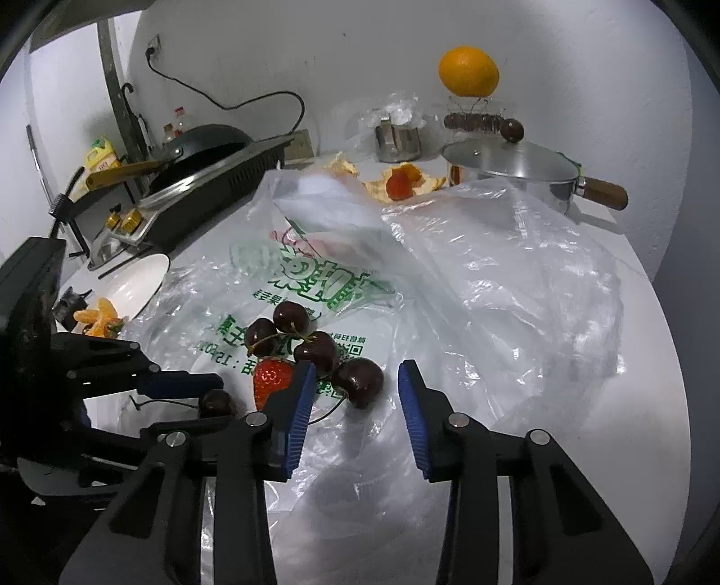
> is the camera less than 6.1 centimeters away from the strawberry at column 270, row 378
no
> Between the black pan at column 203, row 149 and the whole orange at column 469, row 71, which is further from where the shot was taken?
the black pan
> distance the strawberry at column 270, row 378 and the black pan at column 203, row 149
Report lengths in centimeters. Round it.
56 centimeters
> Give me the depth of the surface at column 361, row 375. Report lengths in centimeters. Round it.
14 centimeters
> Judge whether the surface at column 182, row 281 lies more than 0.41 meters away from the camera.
no
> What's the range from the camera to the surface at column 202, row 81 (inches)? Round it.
22 inches
